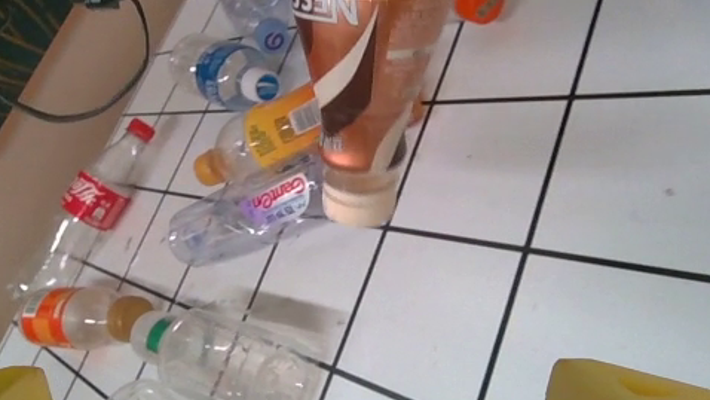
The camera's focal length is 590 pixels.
the label @ (98, 205) aperture needed:
6 centimeters
camera-to-label @ (98, 205) distance:
63 centimeters
the white cap @ (260, 84) observed depth:
52 centimeters
real distance the white cap @ (260, 84) to the label @ (98, 205):
24 centimeters
